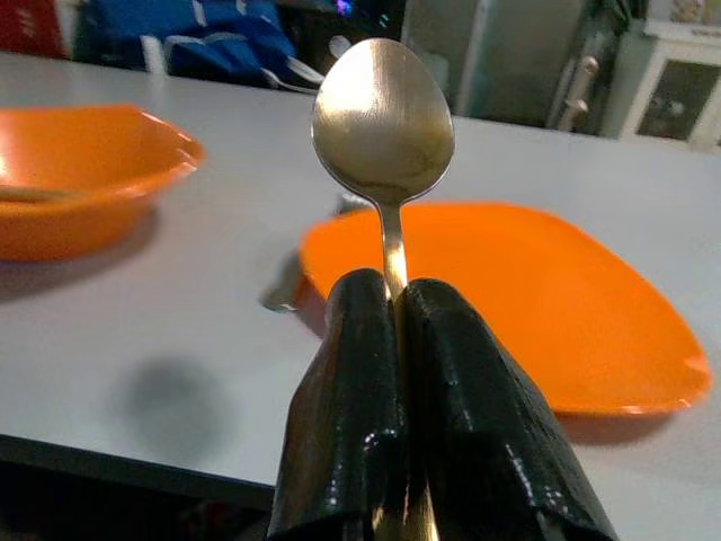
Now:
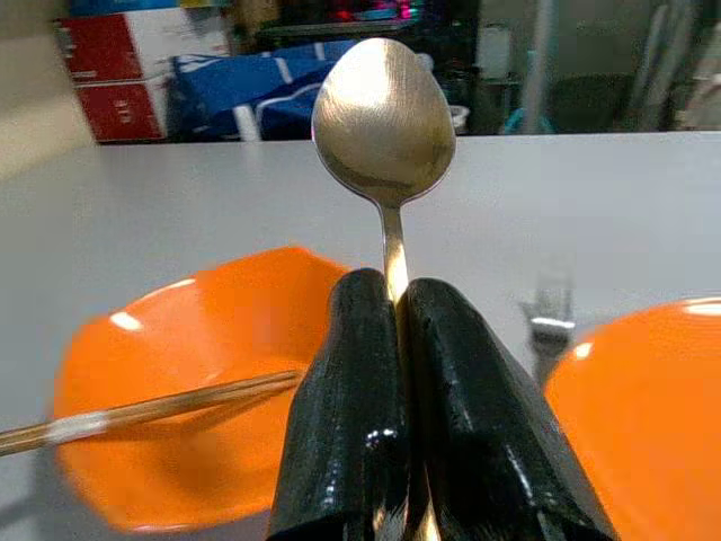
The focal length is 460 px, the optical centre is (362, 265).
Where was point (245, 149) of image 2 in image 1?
[151, 81]
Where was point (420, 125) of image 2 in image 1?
moved
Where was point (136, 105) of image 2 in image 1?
[41, 17]
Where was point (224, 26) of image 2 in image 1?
out of view
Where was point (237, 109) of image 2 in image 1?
[145, 39]
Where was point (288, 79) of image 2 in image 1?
[202, 22]
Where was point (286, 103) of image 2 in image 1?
[199, 46]
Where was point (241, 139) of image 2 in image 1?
[147, 70]
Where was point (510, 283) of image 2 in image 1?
hidden
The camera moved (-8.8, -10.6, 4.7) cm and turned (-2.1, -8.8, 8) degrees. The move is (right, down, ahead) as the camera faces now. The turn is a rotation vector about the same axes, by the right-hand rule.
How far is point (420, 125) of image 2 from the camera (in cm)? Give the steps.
In image 1: it moved, so can't triangulate
Depth by eye ≈ 13.1 cm
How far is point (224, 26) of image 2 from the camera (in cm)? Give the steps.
In image 1: out of view, so can't triangulate
Depth by eye ≈ 103.6 cm
